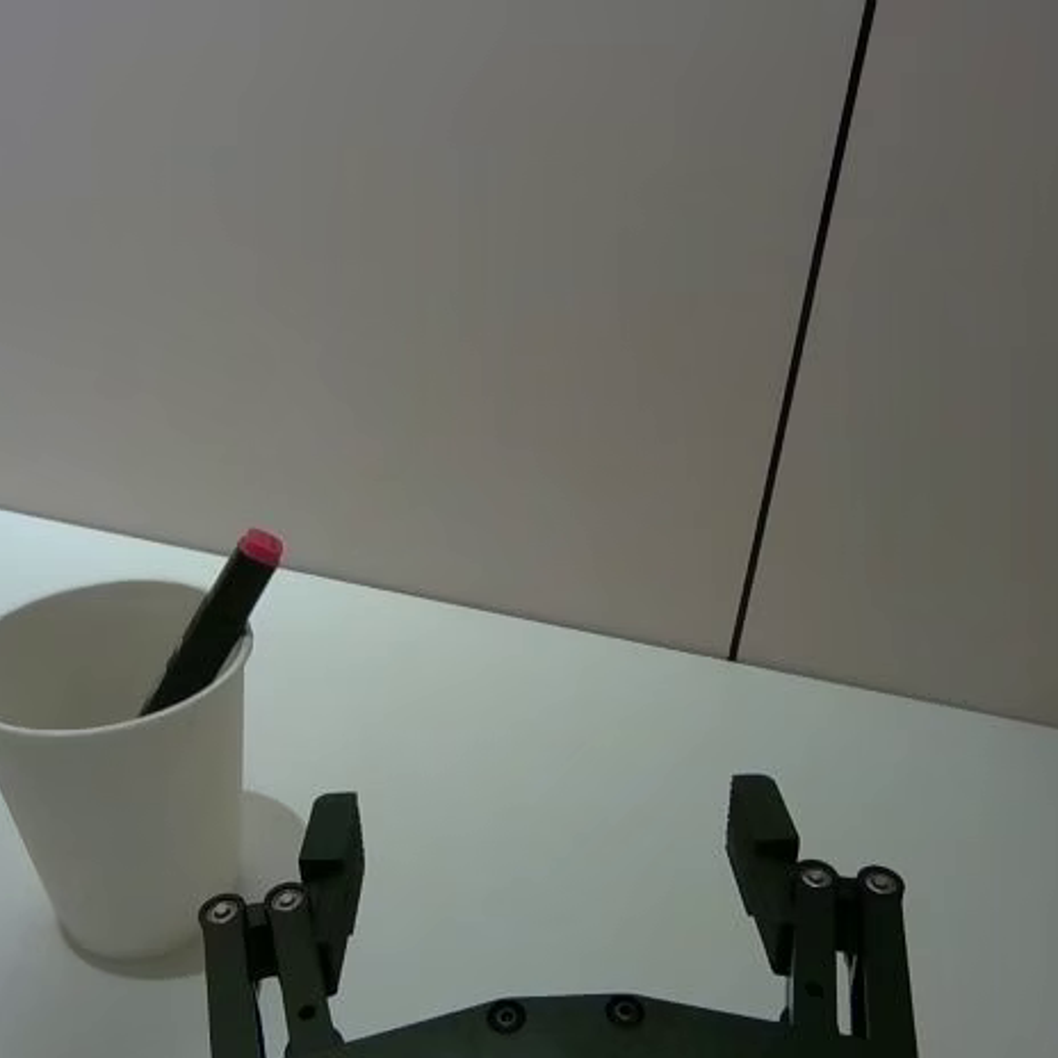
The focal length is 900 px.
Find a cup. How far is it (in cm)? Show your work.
Pixel: (121, 799)
Opposite edges: (13, 819), (243, 706)
Size in pixels = sqrt((243 - 13)^2 + (819 - 706)^2) = 256 px
True size ≈ 7.7 cm
Distance = focal length * true size / size in pixels = 900 * 7.7 / 256 = 27.1 cm
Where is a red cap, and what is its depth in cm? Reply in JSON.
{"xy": [258, 546], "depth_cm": 28.3}
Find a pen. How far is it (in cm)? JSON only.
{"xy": [222, 616], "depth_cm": 28.8}
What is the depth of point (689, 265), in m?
0.412
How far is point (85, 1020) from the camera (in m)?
0.296
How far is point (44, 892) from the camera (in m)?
0.338
